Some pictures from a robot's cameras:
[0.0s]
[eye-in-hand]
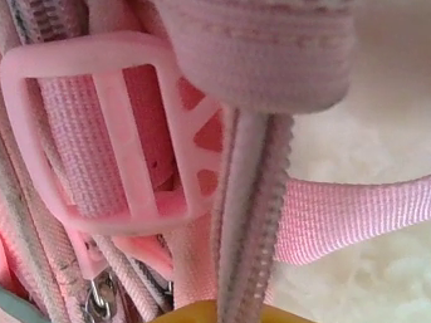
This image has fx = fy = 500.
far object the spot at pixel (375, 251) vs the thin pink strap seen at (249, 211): The spot at pixel (375, 251)
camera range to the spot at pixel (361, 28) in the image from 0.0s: 0.128 m
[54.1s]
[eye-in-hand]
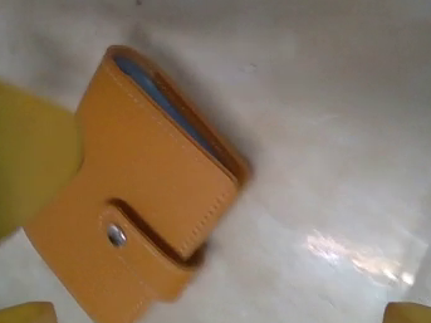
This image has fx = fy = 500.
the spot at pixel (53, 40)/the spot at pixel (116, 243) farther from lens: The spot at pixel (53, 40)
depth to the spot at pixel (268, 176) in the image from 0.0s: 0.066 m
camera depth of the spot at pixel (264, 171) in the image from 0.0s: 0.066 m
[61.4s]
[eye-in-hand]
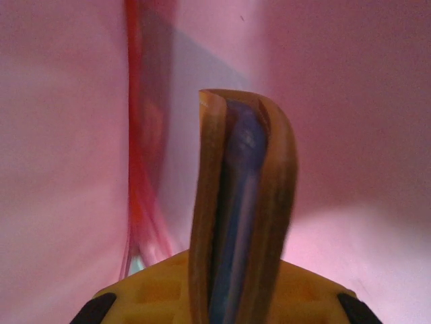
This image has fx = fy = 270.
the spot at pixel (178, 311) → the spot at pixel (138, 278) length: 0.019 m
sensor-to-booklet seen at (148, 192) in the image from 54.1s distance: 0.183 m
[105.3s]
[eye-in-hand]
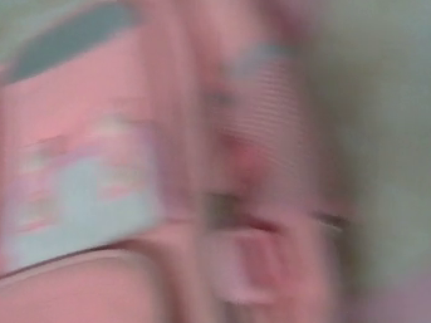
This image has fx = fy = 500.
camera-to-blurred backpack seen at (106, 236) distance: 0.262 m
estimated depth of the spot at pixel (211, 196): 0.244 m
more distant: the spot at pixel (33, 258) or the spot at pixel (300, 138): The spot at pixel (33, 258)
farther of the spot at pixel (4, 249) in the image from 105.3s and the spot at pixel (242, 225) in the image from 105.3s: The spot at pixel (4, 249) in the image from 105.3s
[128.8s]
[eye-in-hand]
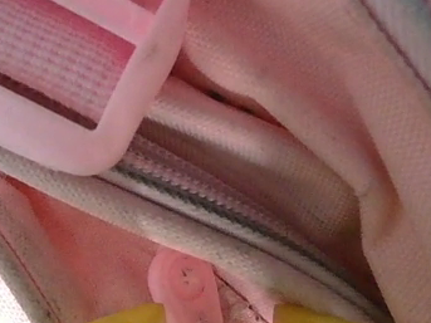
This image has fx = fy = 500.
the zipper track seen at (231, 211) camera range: 0.082 m
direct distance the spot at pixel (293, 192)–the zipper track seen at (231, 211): 0.011 m
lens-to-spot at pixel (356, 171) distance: 0.078 m
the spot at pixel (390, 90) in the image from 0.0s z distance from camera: 0.133 m
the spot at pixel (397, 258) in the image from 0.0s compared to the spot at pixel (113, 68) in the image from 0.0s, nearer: The spot at pixel (113, 68) in the image from 0.0s
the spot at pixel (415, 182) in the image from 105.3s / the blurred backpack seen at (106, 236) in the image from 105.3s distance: 0.162 m
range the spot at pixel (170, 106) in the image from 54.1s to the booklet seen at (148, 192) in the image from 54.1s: 0.033 m
